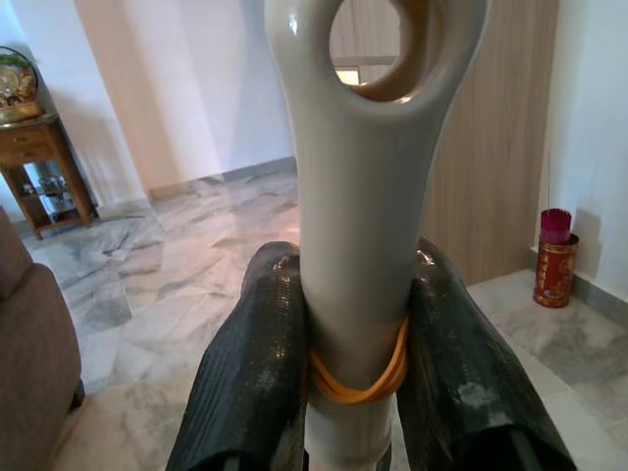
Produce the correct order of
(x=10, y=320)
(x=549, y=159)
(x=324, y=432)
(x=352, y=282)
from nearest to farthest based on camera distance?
(x=352, y=282)
(x=324, y=432)
(x=10, y=320)
(x=549, y=159)

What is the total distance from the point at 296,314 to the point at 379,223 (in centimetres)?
2.0

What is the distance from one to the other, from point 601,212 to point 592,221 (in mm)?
42

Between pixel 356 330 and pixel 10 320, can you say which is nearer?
pixel 356 330

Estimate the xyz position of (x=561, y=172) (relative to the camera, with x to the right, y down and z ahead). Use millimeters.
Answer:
(731, -186, 1203)

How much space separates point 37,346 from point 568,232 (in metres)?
1.413

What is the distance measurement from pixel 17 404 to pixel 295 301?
1.071 meters

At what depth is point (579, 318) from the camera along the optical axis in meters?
1.188

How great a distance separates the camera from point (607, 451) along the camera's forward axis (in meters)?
0.867

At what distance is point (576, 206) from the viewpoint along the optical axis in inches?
46.63

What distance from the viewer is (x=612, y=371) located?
101.4 centimetres

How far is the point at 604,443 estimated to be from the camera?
2.890ft

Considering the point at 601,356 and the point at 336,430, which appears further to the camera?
the point at 601,356

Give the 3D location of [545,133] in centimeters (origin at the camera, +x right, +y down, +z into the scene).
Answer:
(68.2, -30.1, 120.4)

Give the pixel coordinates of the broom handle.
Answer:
(364,197)

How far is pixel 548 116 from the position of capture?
3.874 ft

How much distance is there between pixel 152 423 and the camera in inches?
42.94

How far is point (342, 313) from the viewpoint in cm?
6.7
